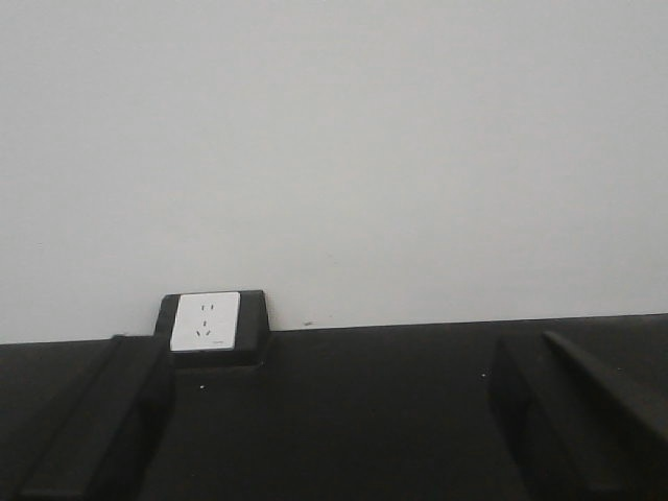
How far from the camera would you say the surface at (51, 266) is? Reply in plain English. It's 0.766 meters away.
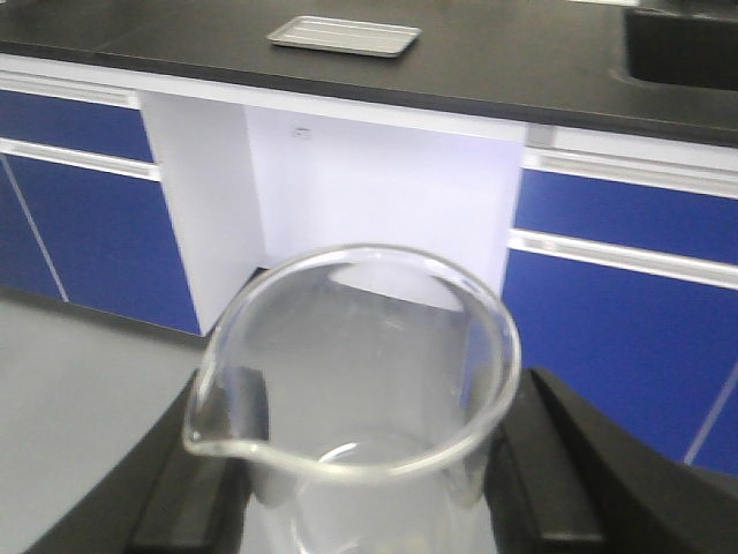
How far from the camera would you say the surface at (165, 443) is? Reply in plain English. It's 0.081 meters away.
